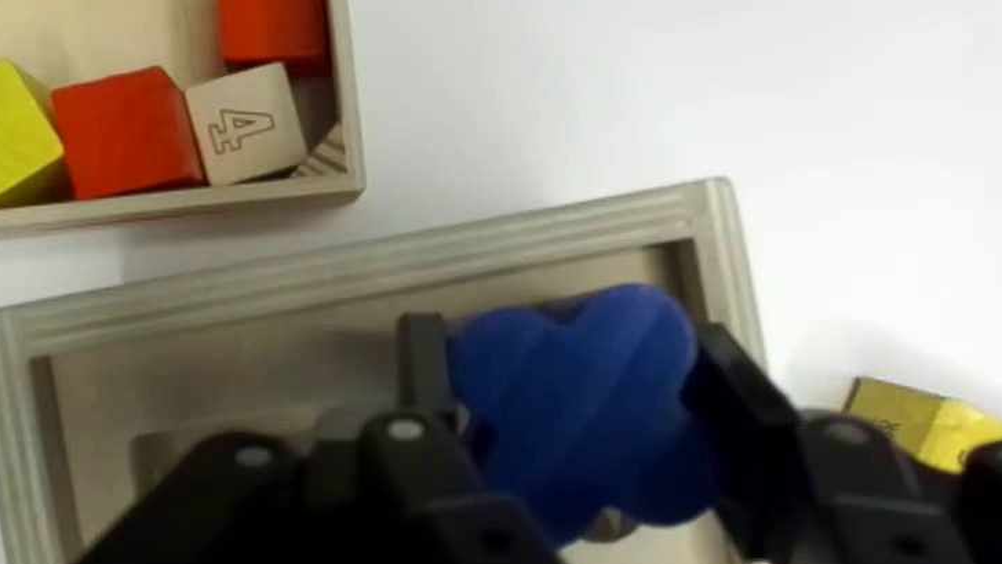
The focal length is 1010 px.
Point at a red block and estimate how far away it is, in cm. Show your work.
Pixel: (124, 128)
Endpoints: (65, 151), (190, 122)
Size in the image = sqrt((190 - 65)**2 + (151 - 122)**2) = 128 px
Actual size ~ 3.2 cm
Depth = focal length * actual size / size in the image = 1010 * 3.2 / 128 = 25.2 cm
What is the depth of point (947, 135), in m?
0.328
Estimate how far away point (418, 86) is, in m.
0.320
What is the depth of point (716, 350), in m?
0.152
